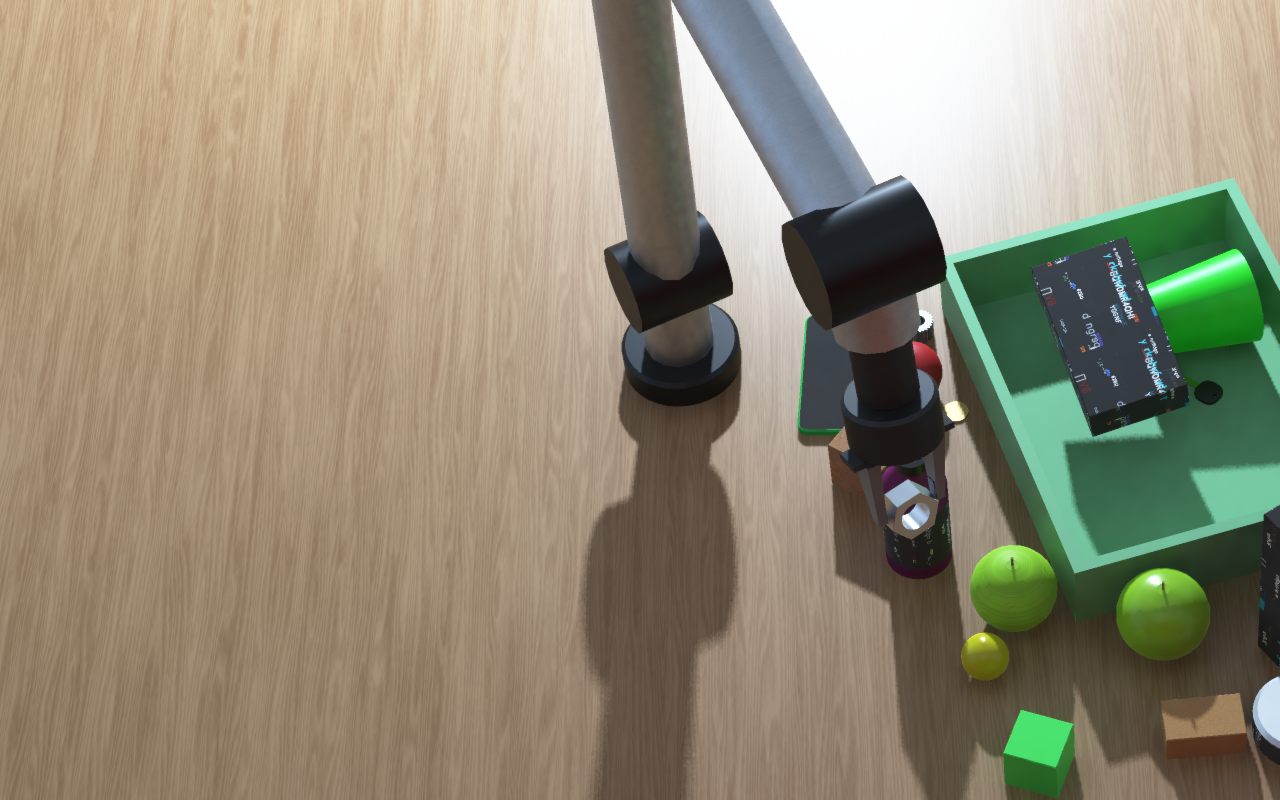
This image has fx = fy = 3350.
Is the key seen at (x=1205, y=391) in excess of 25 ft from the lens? No
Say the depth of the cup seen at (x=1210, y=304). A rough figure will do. 10 ft
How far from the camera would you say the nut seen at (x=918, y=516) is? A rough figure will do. 9 ft
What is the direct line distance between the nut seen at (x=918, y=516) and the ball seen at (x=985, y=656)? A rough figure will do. 1 ft
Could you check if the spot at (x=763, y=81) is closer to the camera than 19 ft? Yes
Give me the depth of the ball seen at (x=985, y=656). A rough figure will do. 10 ft
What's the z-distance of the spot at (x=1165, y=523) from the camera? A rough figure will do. 10 ft
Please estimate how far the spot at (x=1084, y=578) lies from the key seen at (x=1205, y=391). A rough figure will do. 1 ft
